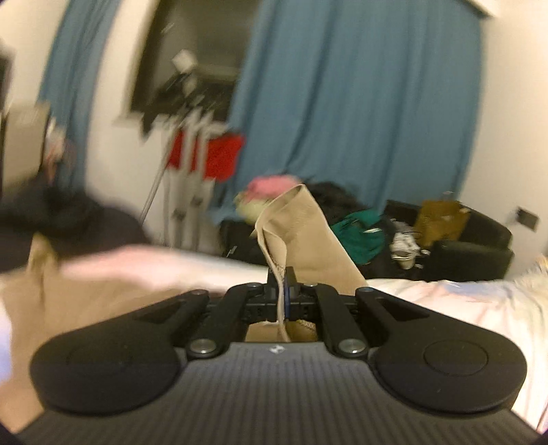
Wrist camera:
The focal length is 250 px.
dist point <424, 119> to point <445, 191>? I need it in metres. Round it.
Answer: 0.6
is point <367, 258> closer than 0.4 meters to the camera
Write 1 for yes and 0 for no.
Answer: 0
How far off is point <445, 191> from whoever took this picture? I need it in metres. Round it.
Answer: 1.5
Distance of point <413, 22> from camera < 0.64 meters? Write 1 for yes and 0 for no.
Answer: 0
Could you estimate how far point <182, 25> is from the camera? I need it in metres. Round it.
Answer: 1.3
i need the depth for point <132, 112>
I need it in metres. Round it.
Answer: 1.4
